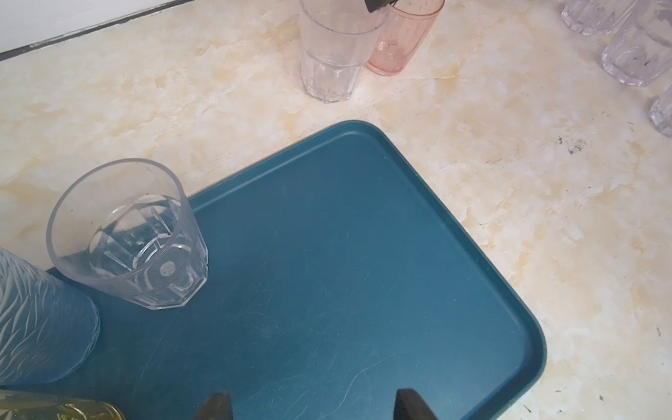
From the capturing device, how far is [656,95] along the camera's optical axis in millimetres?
418

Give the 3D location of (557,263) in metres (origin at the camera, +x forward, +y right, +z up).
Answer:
(0.310, 0.198, -0.046)

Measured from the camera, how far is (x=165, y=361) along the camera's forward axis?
23.8 cm

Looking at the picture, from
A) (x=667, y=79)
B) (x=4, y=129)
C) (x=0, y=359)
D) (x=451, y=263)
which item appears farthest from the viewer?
(x=667, y=79)

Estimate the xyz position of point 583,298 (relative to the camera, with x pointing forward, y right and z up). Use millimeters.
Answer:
(298, 211, -72)

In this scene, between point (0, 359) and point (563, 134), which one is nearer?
point (0, 359)

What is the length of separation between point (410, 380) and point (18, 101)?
1.589 feet

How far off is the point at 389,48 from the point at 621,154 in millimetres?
267

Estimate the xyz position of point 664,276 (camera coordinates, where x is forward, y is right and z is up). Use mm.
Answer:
(313, 291, -57)

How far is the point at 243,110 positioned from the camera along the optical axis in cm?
36.2

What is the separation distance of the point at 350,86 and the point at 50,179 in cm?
32.1

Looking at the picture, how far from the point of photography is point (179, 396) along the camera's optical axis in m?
0.229

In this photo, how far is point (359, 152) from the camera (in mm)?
343

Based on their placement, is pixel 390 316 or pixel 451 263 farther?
pixel 451 263

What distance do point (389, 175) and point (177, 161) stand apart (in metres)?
0.216

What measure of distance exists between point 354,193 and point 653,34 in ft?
1.171

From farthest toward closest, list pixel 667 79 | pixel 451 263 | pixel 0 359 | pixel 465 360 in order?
pixel 667 79
pixel 451 263
pixel 465 360
pixel 0 359

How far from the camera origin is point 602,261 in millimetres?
315

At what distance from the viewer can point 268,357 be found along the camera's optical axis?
0.247 metres

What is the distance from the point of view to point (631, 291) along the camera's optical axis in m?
0.304

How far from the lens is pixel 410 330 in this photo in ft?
0.878

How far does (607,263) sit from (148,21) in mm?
570

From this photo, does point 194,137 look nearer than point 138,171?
No
